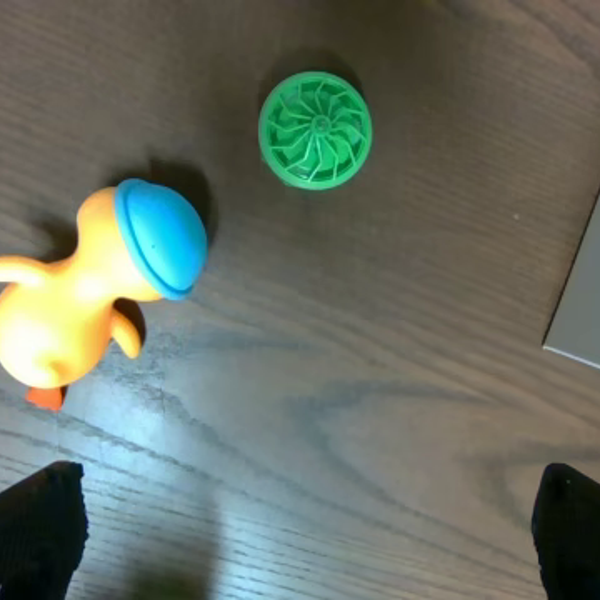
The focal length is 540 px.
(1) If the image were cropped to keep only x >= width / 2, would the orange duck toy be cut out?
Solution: Yes
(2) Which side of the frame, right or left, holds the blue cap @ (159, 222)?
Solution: Left
